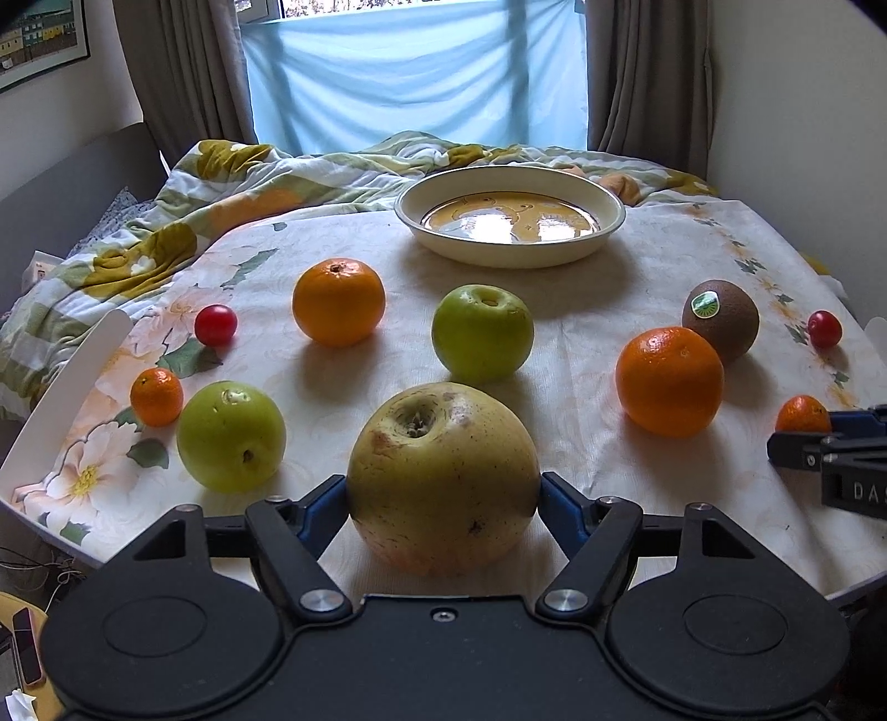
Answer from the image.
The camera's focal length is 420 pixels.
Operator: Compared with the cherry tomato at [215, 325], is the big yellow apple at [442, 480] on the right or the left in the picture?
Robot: Right
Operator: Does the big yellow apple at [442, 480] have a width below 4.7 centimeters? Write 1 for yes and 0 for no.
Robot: 0
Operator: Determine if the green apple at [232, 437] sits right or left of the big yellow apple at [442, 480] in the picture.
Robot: Left
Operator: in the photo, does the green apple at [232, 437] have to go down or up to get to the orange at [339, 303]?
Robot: Up
